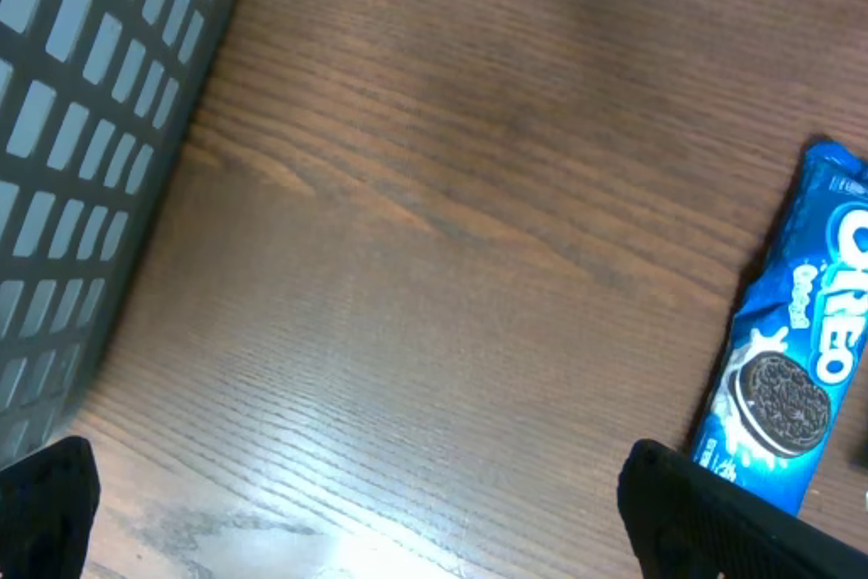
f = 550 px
Prompt: How far is the blue packet at 799,327 from where the fingertips are?
Options: 270mm | 110mm | 71mm | 173mm
Response: 270mm

